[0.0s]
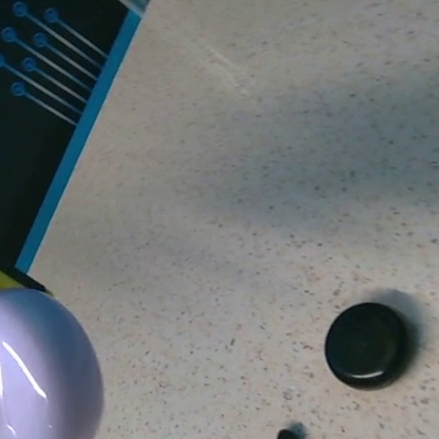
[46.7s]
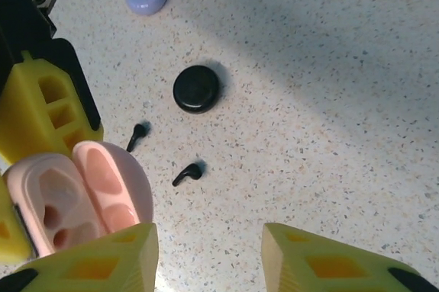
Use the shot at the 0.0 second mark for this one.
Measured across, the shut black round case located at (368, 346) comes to 5 cm.
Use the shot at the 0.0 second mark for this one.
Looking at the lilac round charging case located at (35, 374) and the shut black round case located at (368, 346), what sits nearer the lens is the lilac round charging case.
